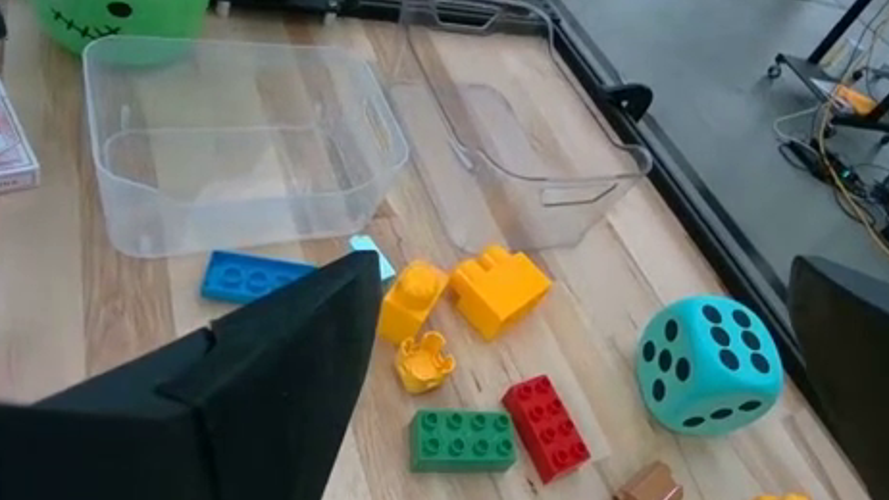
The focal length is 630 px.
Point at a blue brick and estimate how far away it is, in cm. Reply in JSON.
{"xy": [245, 275], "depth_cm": 41.9}
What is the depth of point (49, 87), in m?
0.47
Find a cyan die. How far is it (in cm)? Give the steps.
Location: (707, 352)
Opposite edges: (685, 301), (729, 432)
Apparent span = sqrt((729 - 685)^2 + (432 - 301)^2) = 138 px
Actual span ≈ 10.9 cm
Depth = focal length * actual span / apparent span = 630 * 10.9 / 138 = 49.8 cm
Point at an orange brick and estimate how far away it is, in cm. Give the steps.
Location: (501, 283)
Opposite edges: (465, 316), (525, 256)
Apparent span = sqrt((525 - 465)^2 + (316 - 256)^2) = 85 px
Actual span ≈ 6.8 cm
Depth = focal length * actual span / apparent span = 630 * 6.8 / 85 = 50.4 cm
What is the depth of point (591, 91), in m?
0.80
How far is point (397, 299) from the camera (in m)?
0.43
